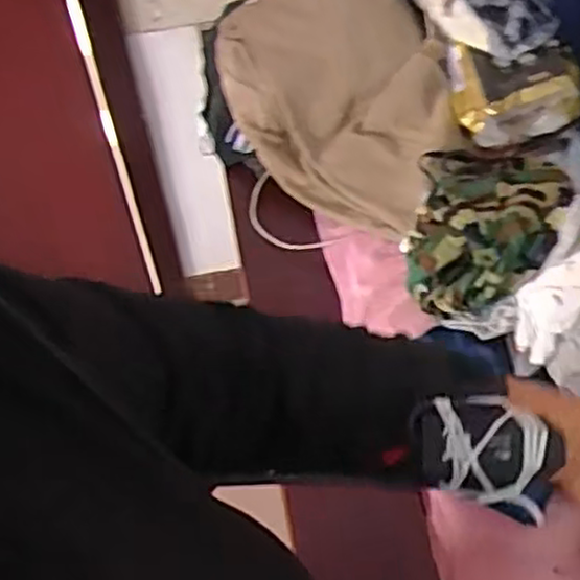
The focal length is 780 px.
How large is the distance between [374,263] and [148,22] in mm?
671

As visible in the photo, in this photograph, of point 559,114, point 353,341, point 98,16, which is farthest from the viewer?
point 98,16

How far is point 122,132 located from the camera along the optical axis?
1515 mm

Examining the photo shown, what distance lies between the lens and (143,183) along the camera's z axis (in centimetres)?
158.5

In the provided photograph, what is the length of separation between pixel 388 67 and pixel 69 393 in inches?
33.35

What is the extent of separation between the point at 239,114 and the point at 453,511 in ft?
1.868

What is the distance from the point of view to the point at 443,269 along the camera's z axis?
0.774 meters

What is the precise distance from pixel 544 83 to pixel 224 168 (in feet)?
1.415

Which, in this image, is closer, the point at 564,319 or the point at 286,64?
the point at 564,319

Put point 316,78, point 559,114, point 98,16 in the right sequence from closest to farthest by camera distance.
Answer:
1. point 559,114
2. point 316,78
3. point 98,16

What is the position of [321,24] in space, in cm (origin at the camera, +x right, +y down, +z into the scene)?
(4.1, -35.1, 103.2)

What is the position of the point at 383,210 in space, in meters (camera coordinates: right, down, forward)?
(0.110, -0.094, 0.925)

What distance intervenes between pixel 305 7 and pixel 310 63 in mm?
80

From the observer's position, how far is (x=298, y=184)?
3.251 feet

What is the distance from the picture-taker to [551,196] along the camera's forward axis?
79.2 cm

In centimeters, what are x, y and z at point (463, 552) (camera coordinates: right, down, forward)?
(15.4, 23.3, 69.6)

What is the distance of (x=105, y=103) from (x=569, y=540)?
3.814 ft

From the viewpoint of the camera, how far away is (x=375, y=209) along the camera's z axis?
3.046ft

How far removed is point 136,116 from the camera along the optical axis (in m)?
1.483

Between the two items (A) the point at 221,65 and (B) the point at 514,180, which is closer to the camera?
(B) the point at 514,180

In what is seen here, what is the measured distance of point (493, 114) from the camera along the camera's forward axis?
3.004ft

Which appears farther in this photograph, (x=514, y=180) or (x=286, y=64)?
(x=286, y=64)

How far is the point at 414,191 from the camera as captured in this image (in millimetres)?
910
